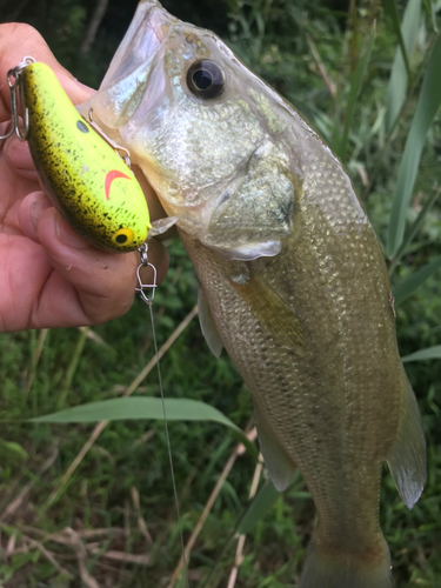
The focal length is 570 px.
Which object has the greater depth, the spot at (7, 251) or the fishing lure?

Out of the spot at (7, 251) and the fishing lure, the one further from the camera is the spot at (7, 251).

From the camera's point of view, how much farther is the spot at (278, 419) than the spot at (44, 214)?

The spot at (278, 419) is farther from the camera than the spot at (44, 214) by 5.3 cm.

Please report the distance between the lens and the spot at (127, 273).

Relative to the camera, the spot at (127, 273) sits at a depth of 19.6 cm.

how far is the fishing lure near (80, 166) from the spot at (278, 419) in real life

The 3D distance between the spot at (278, 419) and the fishing lure near (80, 166) comes to 13.1 cm.

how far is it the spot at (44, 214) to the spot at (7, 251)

The spot at (44, 214) and the spot at (7, 251) are 5.4 cm apart.

